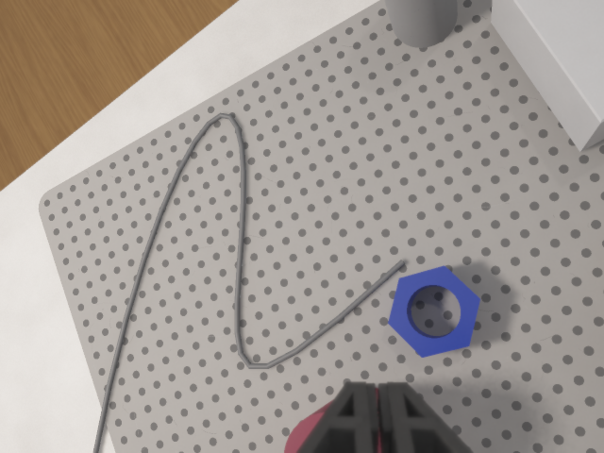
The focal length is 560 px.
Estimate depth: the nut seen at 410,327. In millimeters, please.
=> Around 264 millimeters
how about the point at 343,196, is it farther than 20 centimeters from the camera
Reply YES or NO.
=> YES
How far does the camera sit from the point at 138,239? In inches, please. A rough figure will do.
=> Around 13 inches
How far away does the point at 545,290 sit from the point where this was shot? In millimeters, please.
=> Around 268 millimeters
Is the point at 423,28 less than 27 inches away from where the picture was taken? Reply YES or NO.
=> YES
